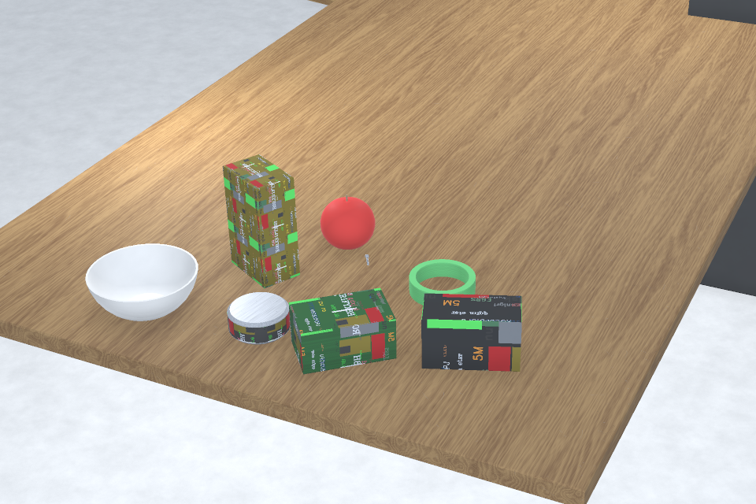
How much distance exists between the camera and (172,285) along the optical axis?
1851 millimetres

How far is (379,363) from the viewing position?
5.563ft

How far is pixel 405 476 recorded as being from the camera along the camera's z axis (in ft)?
8.200

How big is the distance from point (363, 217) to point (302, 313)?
10.69 inches

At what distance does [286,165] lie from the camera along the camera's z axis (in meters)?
2.197

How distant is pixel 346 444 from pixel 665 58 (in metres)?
0.997

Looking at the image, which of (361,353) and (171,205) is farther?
(171,205)

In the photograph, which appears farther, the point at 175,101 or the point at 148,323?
the point at 175,101

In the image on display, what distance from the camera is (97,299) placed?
175.8 cm

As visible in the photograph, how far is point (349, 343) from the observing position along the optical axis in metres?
1.672

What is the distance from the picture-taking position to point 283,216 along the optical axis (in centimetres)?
182.6

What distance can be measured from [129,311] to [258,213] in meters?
0.222

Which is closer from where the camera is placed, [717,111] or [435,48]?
[717,111]

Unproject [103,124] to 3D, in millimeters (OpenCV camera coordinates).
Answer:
(-836, -390, 3932)

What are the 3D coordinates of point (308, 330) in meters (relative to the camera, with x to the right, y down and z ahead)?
(-0.089, 0.100, 1.653)

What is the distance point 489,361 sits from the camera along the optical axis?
166.7 centimetres

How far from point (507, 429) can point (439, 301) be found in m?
0.202
